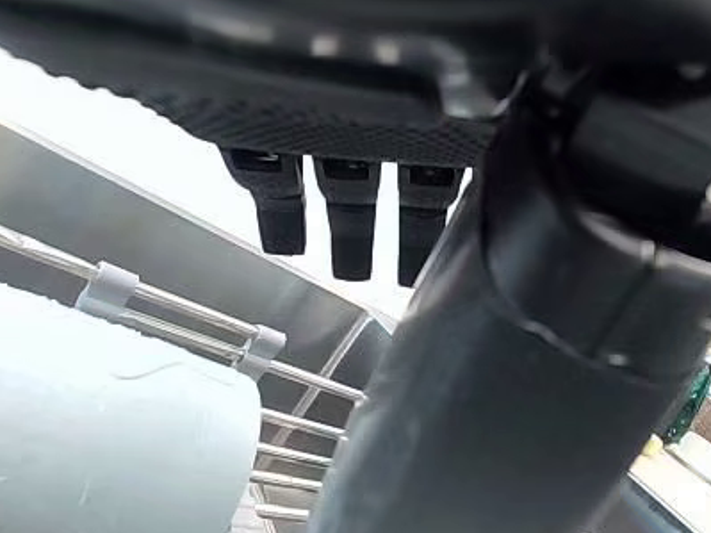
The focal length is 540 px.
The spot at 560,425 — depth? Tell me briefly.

The spot at 560,425 sits about 0.063 metres away.

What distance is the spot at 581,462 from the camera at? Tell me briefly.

The spot at 581,462 sits about 0.064 metres away.

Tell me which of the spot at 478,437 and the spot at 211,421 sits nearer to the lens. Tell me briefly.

The spot at 478,437 is nearer the lens.

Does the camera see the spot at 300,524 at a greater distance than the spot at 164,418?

yes

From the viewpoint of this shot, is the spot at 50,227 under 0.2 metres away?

no

